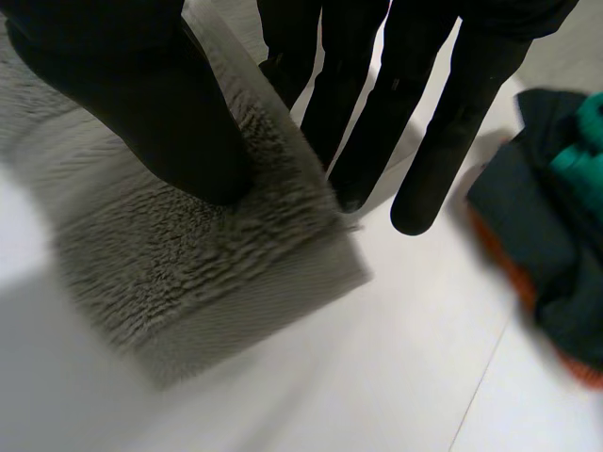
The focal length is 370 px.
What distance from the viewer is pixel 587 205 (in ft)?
0.850

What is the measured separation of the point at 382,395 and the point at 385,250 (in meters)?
0.093

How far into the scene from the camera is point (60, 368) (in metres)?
0.138

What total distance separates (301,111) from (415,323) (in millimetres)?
167

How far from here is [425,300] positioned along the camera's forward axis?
0.257m

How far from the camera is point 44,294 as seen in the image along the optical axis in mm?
145

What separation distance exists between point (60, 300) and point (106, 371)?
0.034 meters

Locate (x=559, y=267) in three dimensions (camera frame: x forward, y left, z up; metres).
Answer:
(0.269, -0.191, -0.033)

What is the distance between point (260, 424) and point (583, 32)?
661 millimetres

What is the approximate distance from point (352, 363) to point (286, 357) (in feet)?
0.138

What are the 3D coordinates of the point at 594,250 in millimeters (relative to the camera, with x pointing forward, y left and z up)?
(258, -208, -19)

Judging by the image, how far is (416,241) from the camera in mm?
280

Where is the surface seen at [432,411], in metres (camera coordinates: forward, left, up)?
(0.221, -0.081, -0.113)

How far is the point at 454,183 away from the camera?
0.342 metres

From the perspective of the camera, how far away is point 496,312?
0.963ft

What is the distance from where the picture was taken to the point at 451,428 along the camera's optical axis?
0.223m

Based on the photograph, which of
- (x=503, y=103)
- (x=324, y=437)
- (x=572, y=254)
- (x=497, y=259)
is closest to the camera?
(x=324, y=437)

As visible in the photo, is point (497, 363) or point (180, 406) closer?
point (180, 406)

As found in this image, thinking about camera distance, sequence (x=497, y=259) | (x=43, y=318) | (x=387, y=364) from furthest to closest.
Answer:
1. (x=497, y=259)
2. (x=387, y=364)
3. (x=43, y=318)

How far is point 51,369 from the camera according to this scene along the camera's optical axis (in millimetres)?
137

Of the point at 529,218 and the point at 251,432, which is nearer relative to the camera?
the point at 251,432

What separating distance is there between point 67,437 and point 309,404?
103 mm

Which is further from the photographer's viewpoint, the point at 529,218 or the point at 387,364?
the point at 529,218
